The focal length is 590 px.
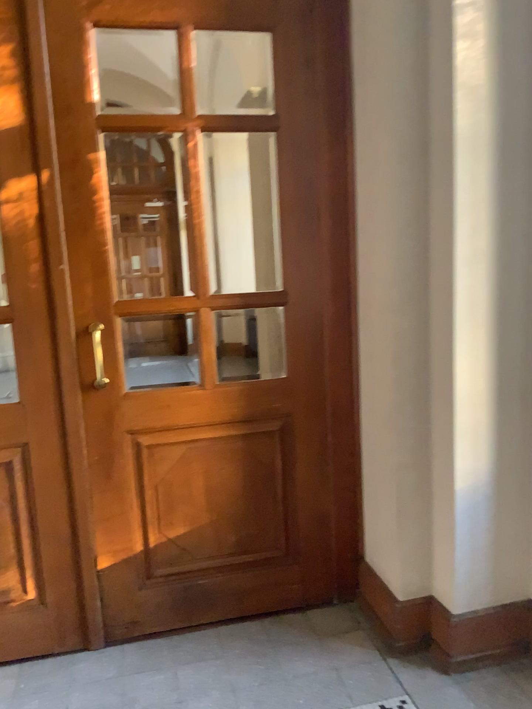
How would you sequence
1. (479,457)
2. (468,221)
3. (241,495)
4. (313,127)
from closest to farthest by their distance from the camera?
(468,221) → (479,457) → (313,127) → (241,495)

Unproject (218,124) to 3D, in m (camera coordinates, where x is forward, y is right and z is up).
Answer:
(2.31, -0.18, 0.87)

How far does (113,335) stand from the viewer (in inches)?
92.0

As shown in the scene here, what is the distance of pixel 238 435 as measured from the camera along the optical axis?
2.51 meters

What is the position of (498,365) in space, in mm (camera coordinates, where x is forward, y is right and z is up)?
(2137, 851, -69)

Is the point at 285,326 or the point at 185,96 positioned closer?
the point at 185,96

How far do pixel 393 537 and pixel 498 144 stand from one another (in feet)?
4.99

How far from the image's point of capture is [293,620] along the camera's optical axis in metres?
2.58

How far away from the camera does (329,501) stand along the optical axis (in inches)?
104

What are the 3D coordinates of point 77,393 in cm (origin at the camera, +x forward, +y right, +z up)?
(231, -73, -18)

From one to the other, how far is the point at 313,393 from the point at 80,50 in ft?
5.29

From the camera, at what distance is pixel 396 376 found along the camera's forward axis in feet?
7.24

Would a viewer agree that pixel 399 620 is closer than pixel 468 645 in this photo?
No

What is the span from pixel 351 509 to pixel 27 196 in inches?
73.8

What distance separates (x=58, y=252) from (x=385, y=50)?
140 cm

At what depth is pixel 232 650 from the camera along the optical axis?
2.38 m

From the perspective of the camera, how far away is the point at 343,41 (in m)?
2.33

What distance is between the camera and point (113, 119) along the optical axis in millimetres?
2273

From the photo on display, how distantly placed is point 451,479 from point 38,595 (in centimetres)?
171

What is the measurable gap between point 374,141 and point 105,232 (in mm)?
1084

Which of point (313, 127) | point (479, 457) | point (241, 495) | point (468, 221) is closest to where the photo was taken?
point (468, 221)

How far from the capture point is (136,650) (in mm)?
2410

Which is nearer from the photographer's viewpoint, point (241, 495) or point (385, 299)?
point (385, 299)
